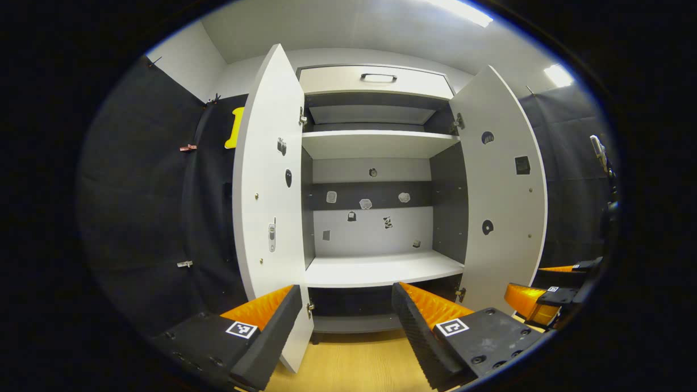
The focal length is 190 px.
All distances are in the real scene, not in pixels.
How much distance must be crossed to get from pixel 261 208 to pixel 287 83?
0.313m

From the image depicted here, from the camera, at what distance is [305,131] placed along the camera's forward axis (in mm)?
542

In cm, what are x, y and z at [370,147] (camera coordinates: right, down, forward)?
(7.4, -18.6, 59.8)

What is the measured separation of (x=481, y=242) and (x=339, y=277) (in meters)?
0.411

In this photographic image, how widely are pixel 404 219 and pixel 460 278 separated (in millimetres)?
365

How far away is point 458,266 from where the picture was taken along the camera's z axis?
463 millimetres

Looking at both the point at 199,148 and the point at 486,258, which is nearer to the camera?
the point at 486,258

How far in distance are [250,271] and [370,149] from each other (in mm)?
561

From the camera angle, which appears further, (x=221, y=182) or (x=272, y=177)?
(x=221, y=182)

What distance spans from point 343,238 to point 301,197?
298 millimetres

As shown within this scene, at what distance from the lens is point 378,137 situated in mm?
491

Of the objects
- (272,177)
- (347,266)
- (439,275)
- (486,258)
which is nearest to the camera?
(272,177)

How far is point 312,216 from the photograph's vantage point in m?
0.706

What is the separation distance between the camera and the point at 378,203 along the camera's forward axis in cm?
73.6

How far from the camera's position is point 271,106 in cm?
25.1

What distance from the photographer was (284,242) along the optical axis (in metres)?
0.313

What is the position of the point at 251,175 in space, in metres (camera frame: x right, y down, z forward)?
(-0.123, -0.030, 0.208)

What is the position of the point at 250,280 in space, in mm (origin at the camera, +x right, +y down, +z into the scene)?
(-119, 116, 176)

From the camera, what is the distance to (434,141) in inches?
20.15

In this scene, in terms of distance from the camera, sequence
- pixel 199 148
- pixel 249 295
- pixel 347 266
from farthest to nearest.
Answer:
pixel 199 148, pixel 347 266, pixel 249 295

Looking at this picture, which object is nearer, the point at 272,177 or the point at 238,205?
the point at 238,205

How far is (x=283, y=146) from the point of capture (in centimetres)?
32.3

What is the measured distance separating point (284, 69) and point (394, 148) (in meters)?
0.457
